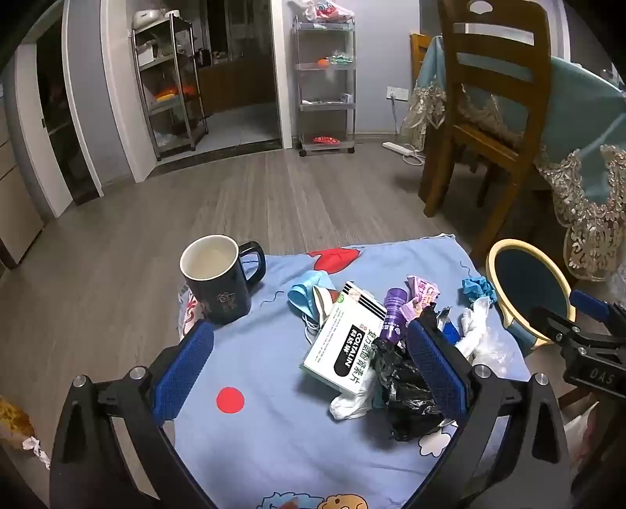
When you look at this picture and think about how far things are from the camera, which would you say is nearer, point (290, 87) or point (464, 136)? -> Point (464, 136).
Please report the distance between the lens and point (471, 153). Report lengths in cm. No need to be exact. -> 135 cm.
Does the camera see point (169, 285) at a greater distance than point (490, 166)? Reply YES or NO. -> NO.
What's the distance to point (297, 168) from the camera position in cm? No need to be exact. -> 126 cm.
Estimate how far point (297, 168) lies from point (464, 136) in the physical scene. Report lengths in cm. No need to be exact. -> 88 cm.
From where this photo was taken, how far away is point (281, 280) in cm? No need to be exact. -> 39 cm.
